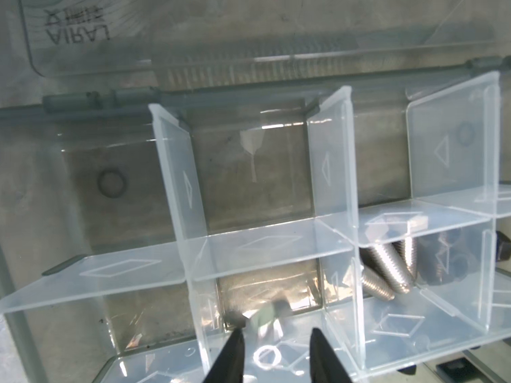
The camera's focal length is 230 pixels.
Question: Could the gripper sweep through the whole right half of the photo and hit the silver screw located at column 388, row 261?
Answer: Yes.

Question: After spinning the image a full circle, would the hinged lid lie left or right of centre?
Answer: Right.

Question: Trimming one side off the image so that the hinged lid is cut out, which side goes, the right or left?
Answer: Right.

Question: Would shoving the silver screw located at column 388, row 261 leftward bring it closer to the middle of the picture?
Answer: Yes.

